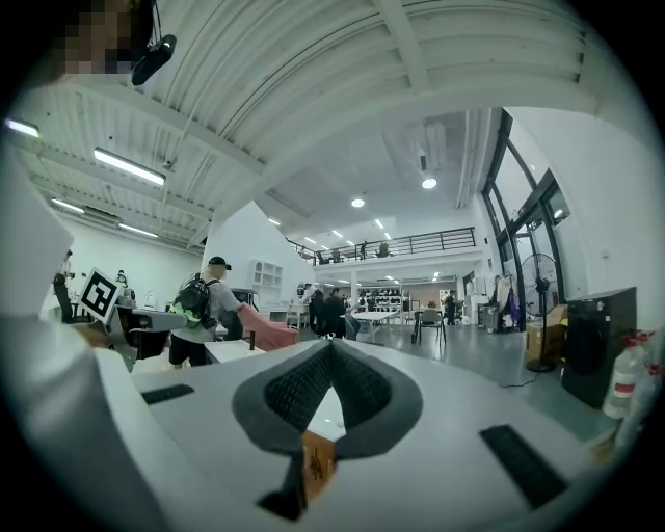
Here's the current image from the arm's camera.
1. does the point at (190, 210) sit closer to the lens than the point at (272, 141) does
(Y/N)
N.
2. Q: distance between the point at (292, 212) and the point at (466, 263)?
~8.43 m.
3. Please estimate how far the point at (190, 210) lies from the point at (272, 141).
~2.26 m.
